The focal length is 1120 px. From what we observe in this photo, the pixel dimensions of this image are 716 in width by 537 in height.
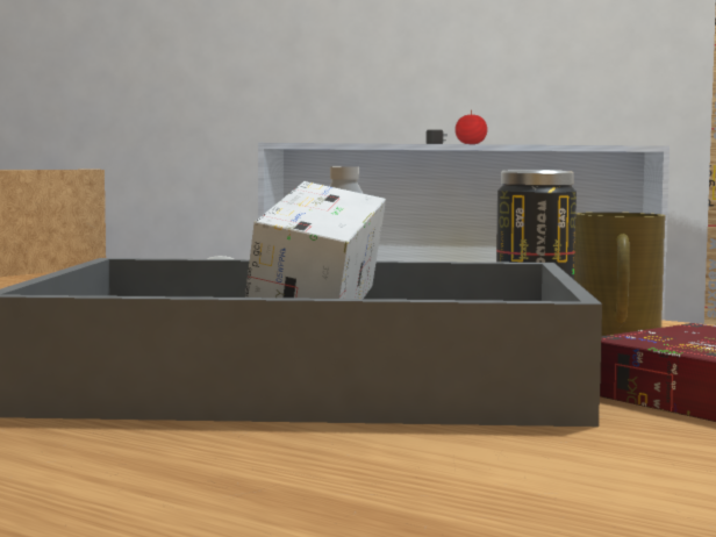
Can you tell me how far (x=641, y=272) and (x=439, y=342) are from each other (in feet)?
1.147

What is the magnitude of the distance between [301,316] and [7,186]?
91.8 centimetres

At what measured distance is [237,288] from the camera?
93.3cm

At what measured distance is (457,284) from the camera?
3.024 ft

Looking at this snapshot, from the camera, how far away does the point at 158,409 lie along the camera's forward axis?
0.691 meters

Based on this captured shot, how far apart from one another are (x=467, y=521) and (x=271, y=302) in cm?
22.6

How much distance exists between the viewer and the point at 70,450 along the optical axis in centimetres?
62.1

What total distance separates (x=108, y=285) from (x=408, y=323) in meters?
0.354

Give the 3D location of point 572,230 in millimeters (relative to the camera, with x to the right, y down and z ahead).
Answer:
(209, -37, 1088)

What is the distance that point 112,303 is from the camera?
686mm

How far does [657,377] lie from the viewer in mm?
719

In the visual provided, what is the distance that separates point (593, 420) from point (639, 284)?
31.6 cm

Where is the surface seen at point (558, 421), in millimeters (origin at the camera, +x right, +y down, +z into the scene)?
(122, 93, 676)

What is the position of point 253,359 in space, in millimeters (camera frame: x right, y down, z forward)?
(-63, 55, 684)

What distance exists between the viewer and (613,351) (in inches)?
29.40

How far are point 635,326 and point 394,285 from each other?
21.8 cm

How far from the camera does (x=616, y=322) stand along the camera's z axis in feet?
3.172

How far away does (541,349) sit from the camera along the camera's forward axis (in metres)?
0.672
